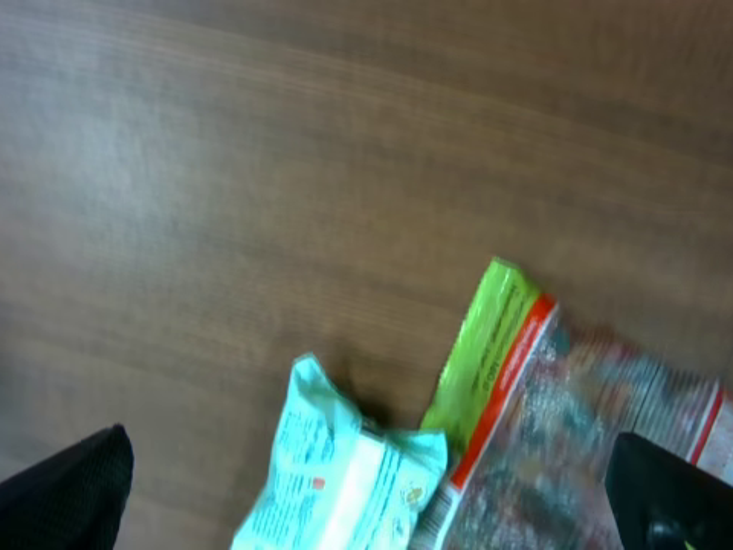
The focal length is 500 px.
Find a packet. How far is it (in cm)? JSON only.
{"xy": [355, 475], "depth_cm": 20.6}
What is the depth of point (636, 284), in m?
0.23
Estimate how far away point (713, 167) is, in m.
0.22
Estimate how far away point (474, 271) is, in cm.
23.2
